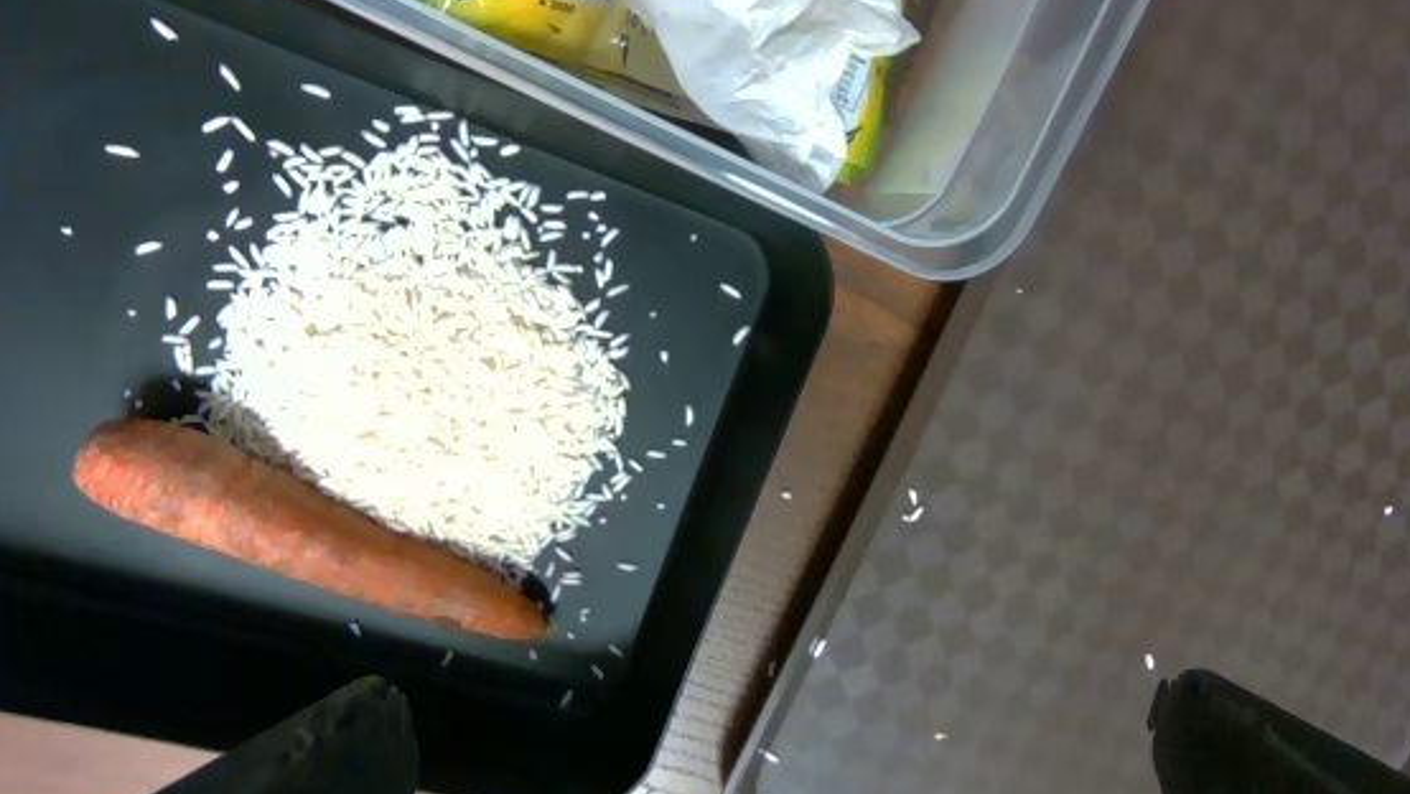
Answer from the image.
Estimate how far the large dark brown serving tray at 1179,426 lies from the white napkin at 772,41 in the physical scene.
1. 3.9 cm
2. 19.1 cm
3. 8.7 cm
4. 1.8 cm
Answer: 2.
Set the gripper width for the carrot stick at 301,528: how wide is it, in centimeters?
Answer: 2.3 cm
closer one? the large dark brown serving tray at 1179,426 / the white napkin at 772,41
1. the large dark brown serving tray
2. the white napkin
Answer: 2.
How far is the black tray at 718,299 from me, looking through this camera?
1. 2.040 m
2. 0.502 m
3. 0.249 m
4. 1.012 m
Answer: 3.
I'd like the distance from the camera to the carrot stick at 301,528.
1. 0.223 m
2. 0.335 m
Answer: 1.
